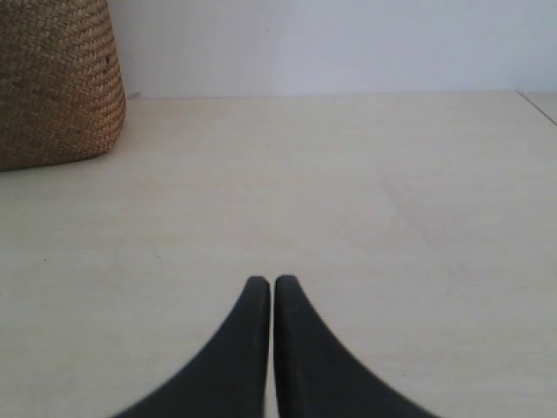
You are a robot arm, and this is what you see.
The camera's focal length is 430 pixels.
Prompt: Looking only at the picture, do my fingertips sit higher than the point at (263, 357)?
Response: Yes.

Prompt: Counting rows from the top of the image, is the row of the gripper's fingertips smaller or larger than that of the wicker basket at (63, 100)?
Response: The row number is larger for the gripper's fingertips.

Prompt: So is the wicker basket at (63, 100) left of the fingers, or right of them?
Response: Left, that's it.

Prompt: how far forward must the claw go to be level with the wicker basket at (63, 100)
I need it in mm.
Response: 365 millimeters or so.

